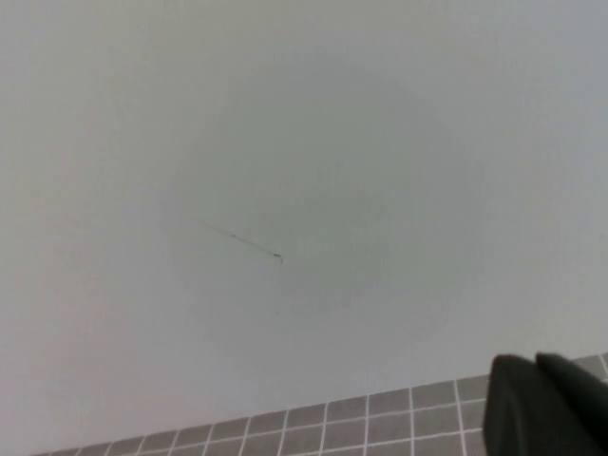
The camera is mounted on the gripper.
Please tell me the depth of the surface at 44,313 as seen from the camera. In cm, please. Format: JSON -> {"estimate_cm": 57.4}
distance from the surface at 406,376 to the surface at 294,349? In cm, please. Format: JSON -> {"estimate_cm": 11.7}
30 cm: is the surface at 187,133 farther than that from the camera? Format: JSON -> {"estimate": true}
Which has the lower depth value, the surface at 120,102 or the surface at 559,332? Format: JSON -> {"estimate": "surface at 120,102"}
